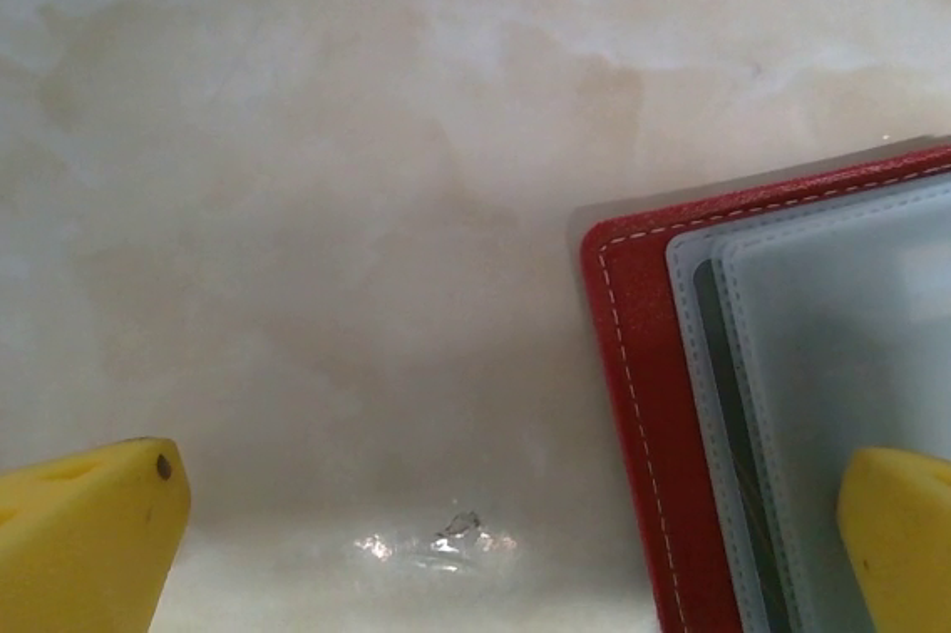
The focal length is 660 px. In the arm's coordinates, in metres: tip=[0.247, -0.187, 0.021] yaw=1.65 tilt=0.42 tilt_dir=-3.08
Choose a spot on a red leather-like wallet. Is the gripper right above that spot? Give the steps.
Red leather-like wallet: at (625, 272)
Where the gripper would land: (513, 448)
Error right in the picture ≈ 0.017 m
Error up in the picture ≈ 0.029 m
Picture right, in the arm's axes = (cos(yaw), sin(yaw)) = (cos(1.65), sin(1.65)) = (-0.079, 0.997)
Picture up, in the arm's axes = (-sin(yaw), cos(yaw)) = (-0.997, -0.079)
Move = error right * picture right + error up * picture up = 0.017 * (-0.079, 0.997) + 0.029 * (-0.997, -0.079) = (-0.030, 0.015) m
Target = tip + move = (0.247, -0.187) + (-0.030, 0.015) = (0.217, -0.172) m
Distance to move = sqrt((-0.030)^2 + 0.015^2) = 0.034 m
Lined up (within 0.02 m)? 0.034 >= 0.02, so no
